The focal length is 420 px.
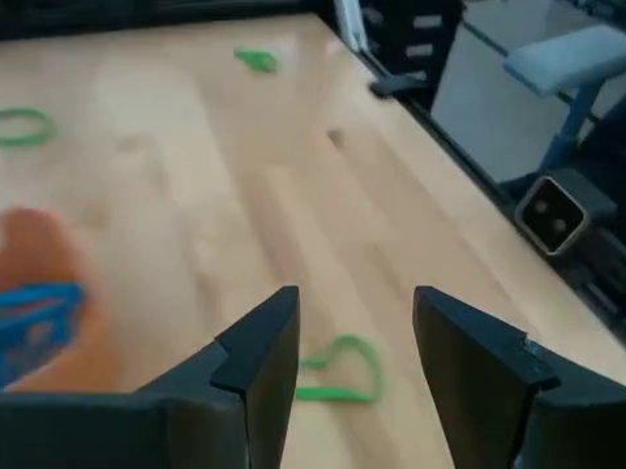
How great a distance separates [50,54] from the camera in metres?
0.441

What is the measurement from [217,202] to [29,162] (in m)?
0.155

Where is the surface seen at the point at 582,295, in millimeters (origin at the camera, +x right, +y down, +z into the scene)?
(180, 40, 276)

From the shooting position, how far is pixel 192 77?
0.427 meters

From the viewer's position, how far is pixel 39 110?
0.375 metres

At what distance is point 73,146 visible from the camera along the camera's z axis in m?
0.346

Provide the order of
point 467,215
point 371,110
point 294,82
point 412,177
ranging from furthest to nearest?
1. point 294,82
2. point 371,110
3. point 412,177
4. point 467,215

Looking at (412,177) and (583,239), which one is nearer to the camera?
(583,239)

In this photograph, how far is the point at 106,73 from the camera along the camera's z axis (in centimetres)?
42.2

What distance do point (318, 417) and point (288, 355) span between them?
14.6 centimetres

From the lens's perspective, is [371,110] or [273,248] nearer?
[273,248]

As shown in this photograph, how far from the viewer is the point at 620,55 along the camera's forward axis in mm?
645

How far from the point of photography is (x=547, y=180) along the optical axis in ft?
0.908

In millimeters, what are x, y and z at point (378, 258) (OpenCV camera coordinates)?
(45, 16, 286)

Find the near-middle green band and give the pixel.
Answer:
(341, 371)

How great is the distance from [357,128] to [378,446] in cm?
27.0

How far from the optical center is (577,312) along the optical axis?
0.267m

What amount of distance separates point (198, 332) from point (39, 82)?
1.063ft
